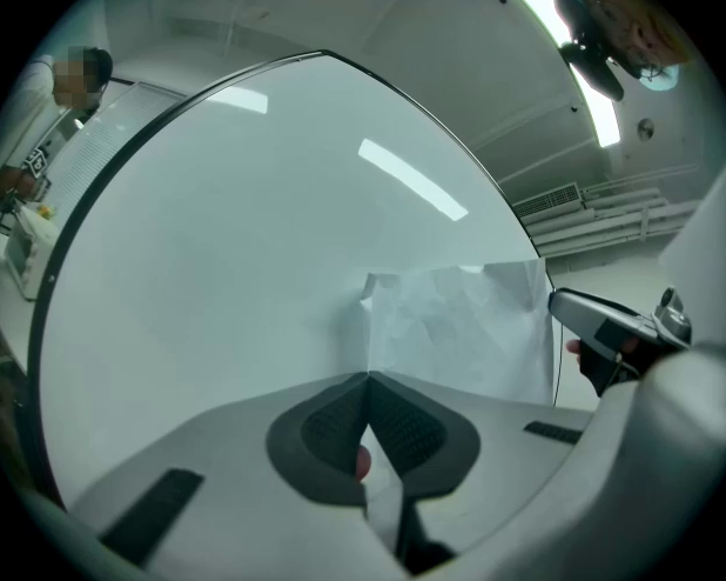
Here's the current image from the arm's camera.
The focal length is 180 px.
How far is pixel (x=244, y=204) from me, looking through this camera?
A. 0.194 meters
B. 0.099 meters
B

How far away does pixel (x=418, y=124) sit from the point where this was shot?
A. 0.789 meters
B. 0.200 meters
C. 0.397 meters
B

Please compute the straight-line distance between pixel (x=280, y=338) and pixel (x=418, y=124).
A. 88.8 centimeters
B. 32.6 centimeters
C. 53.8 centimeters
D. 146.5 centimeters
B

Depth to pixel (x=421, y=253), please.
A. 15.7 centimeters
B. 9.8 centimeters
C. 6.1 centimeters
A

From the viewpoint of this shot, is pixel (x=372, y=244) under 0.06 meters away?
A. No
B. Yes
A

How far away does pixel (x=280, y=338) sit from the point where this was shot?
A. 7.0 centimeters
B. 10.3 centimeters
B

